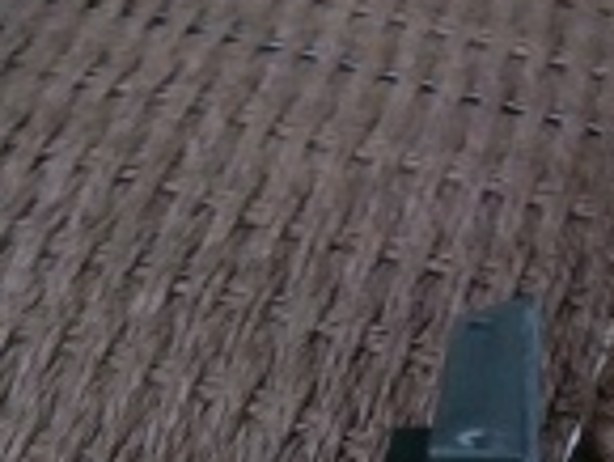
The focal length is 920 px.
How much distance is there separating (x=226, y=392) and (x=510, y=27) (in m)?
0.119

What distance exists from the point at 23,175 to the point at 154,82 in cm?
3.9

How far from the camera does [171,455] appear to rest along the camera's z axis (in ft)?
0.638

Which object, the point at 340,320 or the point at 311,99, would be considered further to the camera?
the point at 311,99

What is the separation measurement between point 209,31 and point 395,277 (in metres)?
0.093

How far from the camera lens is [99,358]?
21.0 centimetres

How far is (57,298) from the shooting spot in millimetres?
221

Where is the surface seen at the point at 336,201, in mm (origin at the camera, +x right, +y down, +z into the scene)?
(8, -7, 221)

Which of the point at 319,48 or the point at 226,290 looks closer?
the point at 226,290

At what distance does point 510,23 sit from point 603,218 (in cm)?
6.6

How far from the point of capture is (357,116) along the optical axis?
9.19 inches

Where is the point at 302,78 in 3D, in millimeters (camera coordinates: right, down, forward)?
(0, -38, 244)

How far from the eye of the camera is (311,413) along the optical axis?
19.3cm

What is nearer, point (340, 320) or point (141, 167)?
point (340, 320)

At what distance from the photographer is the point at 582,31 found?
23.6cm

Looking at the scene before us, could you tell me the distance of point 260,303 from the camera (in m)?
0.209

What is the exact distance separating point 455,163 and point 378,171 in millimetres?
18

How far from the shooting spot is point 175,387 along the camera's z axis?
203 mm

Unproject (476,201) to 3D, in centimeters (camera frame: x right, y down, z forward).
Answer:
(4.0, -0.7, 21.3)

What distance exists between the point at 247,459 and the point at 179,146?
8.4 cm

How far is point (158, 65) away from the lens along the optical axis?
0.255m
